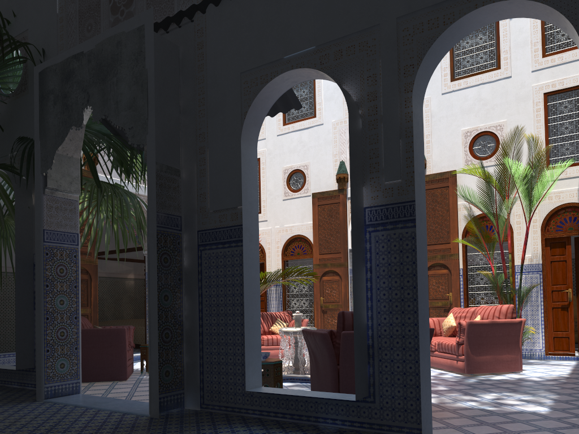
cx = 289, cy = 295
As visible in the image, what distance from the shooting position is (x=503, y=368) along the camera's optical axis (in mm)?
4932

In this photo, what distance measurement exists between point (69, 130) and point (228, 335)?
5.90ft

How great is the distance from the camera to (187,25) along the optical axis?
3154 millimetres

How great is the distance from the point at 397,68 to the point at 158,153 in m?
1.47

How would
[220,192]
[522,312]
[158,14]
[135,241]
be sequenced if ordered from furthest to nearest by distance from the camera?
[522,312] > [135,241] > [158,14] > [220,192]

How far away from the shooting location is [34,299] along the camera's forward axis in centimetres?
405

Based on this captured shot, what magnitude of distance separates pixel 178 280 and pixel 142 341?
5.42m

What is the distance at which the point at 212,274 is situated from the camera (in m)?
3.00

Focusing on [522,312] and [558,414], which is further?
[522,312]

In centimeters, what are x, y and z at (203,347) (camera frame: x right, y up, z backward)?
(-52, -32, -303)

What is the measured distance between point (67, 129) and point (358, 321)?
242cm

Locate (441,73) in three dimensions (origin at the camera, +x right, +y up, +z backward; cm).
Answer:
(211, 308, -687)

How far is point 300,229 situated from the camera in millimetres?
8098

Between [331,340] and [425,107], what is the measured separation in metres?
4.87

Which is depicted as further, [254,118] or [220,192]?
[220,192]

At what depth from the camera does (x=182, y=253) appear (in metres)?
3.14

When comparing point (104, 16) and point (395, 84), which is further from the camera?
point (104, 16)

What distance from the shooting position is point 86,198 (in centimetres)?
531

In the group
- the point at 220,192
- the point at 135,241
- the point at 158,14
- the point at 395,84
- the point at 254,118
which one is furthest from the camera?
the point at 135,241

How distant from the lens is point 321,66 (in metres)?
2.60

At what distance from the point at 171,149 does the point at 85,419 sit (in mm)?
1698

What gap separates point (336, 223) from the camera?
7659 millimetres

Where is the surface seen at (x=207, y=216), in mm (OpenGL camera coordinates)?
(-499, 483, -3025)
